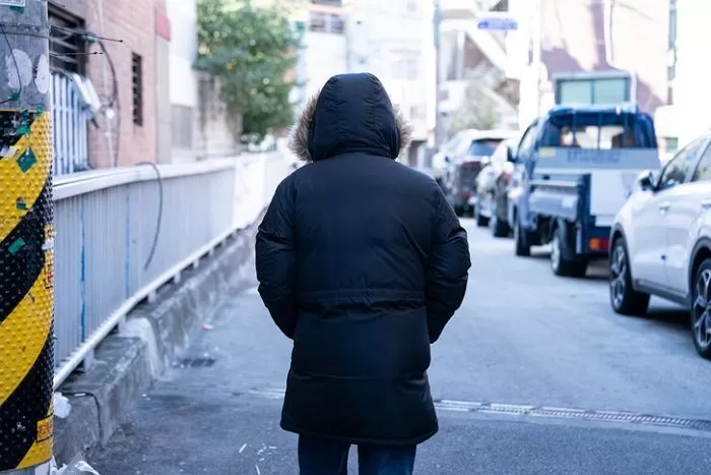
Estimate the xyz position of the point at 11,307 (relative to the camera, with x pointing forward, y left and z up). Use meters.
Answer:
(3.37, 1.02, -0.21)

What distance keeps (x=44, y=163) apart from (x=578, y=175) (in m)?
10.3

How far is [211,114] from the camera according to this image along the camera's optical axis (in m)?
27.1

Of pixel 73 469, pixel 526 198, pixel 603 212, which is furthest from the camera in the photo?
pixel 526 198

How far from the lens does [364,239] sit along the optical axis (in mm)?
3449

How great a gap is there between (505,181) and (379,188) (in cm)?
1423

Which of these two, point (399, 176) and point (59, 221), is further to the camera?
point (59, 221)

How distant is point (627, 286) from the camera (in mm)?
10219

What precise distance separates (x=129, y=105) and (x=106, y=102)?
1.40 m

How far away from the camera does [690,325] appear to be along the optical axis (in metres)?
9.91

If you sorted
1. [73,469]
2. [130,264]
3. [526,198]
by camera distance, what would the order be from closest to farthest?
[73,469] < [130,264] < [526,198]

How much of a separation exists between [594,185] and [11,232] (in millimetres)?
9882

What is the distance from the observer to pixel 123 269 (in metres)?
7.19

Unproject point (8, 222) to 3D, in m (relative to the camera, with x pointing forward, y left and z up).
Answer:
(3.34, 1.03, 0.05)

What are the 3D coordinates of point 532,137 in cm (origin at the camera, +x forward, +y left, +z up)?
(1530, -240, 135)

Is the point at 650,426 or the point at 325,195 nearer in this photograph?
the point at 325,195

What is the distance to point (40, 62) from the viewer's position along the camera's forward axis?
133 inches

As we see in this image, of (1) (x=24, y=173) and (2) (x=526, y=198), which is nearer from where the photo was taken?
(1) (x=24, y=173)

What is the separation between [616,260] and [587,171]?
3625 mm

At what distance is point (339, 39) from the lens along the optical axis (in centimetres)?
5200

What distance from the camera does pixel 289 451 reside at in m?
5.73

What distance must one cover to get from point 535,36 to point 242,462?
28280mm

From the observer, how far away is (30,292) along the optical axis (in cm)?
342
